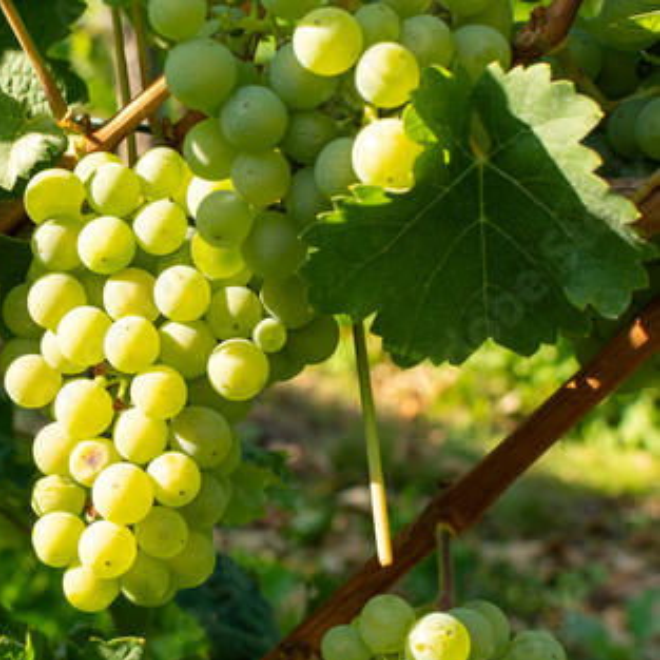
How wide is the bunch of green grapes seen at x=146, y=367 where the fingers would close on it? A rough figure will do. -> 9 cm.
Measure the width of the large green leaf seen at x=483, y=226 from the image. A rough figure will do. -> 8 cm.
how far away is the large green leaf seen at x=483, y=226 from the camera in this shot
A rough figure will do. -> 41 cm.
